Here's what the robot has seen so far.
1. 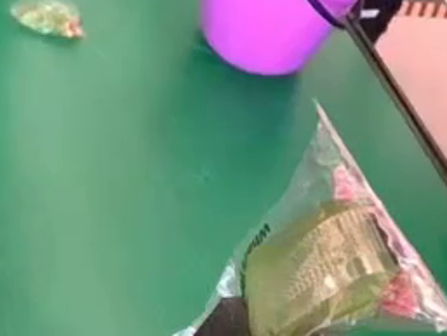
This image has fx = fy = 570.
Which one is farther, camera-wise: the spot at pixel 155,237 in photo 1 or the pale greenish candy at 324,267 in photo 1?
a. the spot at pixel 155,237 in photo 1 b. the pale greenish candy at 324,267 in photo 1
a.
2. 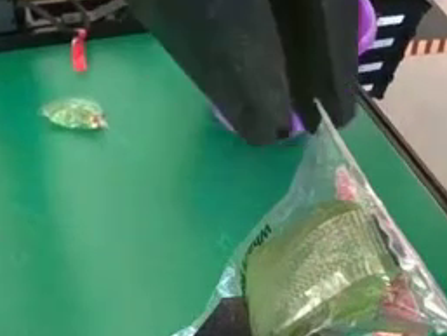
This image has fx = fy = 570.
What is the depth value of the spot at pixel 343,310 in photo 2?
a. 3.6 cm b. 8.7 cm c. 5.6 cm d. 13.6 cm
b.
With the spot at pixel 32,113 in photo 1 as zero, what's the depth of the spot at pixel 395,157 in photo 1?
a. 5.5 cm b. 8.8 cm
b.
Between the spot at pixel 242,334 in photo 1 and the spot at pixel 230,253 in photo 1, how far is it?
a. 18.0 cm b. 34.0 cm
b.
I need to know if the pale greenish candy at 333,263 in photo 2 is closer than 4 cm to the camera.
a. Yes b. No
b.
